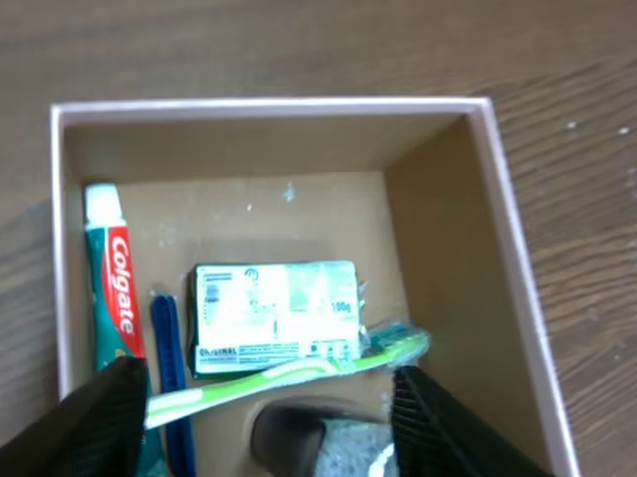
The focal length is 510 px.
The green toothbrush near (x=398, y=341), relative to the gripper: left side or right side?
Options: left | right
right

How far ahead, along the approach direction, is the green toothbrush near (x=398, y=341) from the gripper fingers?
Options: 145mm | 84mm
145mm

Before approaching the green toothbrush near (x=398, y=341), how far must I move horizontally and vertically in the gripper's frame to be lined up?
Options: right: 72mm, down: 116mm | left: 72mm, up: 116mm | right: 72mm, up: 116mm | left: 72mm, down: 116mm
right: 72mm, down: 116mm

